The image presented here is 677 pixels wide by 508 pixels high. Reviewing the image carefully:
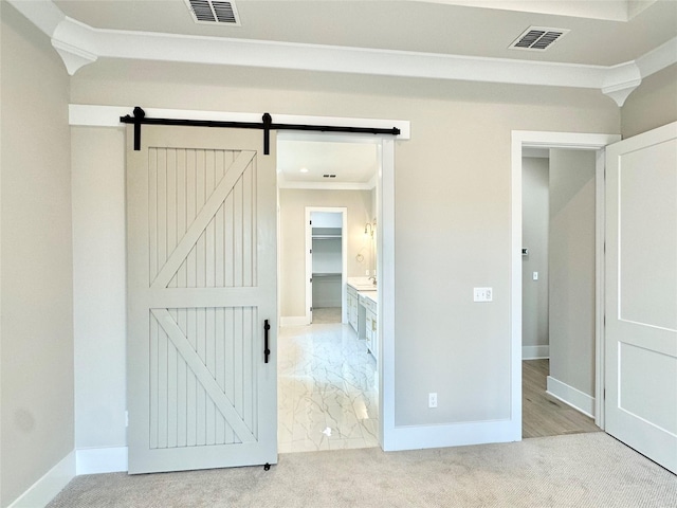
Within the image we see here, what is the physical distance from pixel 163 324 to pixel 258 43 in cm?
200

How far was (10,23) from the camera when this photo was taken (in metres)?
1.75

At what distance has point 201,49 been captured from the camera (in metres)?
2.28

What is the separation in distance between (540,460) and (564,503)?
0.42 metres

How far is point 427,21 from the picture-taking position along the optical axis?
6.78ft

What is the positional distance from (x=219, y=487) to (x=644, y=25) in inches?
155

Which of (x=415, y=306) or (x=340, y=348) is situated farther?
(x=340, y=348)

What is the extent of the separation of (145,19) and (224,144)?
2.73ft

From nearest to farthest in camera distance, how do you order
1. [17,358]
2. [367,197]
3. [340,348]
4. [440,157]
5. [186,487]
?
[17,358], [186,487], [440,157], [340,348], [367,197]

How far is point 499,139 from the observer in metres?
2.62

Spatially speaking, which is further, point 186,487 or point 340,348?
point 340,348

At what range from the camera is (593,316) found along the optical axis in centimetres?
298

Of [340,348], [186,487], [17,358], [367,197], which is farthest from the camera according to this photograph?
[367,197]

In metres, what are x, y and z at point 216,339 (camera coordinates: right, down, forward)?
(-0.84, 0.58, 2.31)

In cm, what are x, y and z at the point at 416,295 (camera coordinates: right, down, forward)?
(59, 32, 255)

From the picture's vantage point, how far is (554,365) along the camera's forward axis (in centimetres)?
348

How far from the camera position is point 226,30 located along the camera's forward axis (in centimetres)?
216

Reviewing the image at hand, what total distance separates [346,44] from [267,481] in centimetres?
294

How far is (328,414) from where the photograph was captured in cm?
316

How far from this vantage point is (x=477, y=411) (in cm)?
260

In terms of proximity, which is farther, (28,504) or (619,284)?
(619,284)

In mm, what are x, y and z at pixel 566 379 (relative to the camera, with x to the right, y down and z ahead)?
(2241, 1232, 3318)

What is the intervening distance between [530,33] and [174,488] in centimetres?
367
